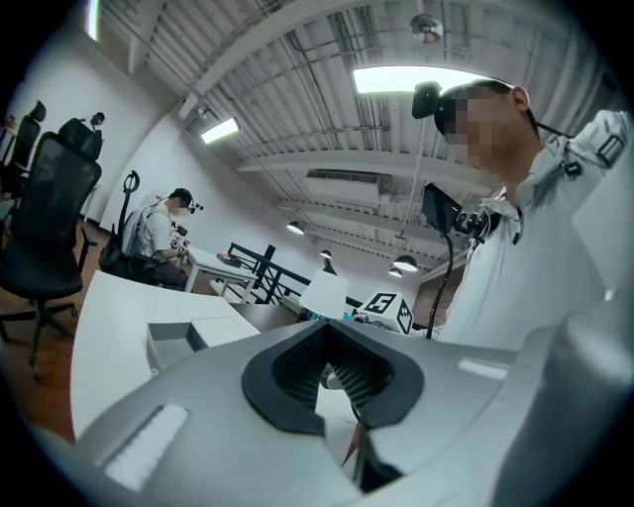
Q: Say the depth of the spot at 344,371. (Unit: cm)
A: 8.5
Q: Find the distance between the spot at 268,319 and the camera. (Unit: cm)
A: 84.9
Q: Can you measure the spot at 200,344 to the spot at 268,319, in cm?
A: 58.9
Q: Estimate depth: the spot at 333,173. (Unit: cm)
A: 303.2
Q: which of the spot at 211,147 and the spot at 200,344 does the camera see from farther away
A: spot at 211,147
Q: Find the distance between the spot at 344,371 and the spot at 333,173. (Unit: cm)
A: 346.8
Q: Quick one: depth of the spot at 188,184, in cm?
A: 275.6
